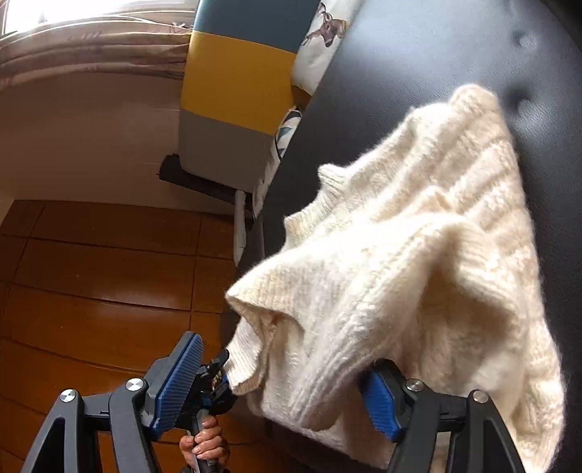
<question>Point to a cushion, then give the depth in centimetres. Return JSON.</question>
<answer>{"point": [237, 80], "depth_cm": 80.1}</answer>
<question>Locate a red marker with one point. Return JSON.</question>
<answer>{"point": null}</answer>
